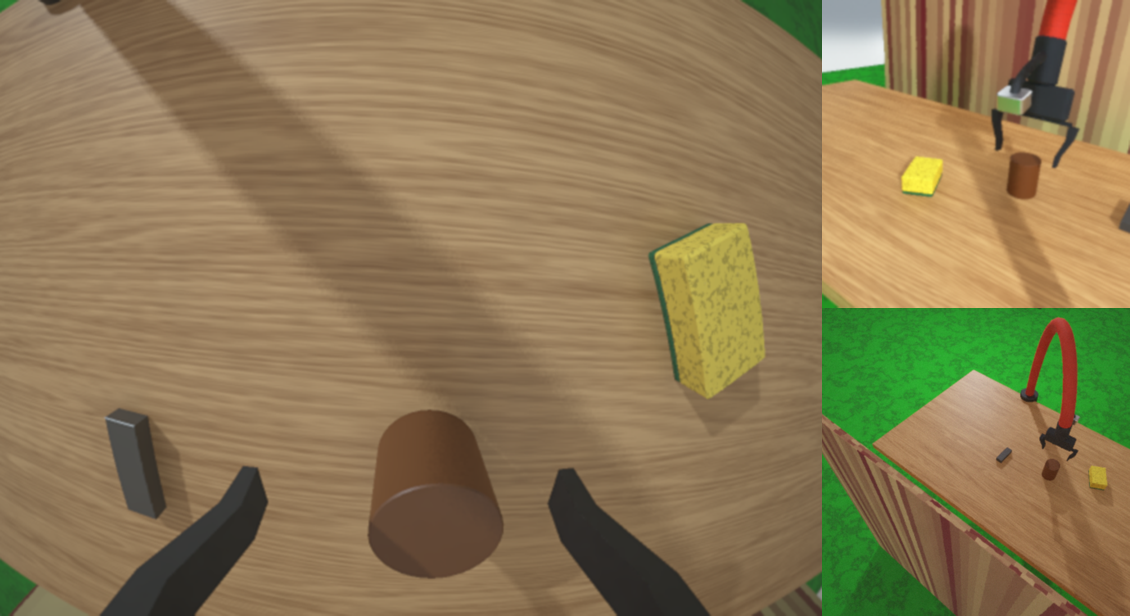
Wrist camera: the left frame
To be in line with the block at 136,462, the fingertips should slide 17.4 centimeters to the left.
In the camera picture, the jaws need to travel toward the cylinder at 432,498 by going down.
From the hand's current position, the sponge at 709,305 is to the right.
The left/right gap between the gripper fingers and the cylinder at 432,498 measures 0.9 centimeters to the right.
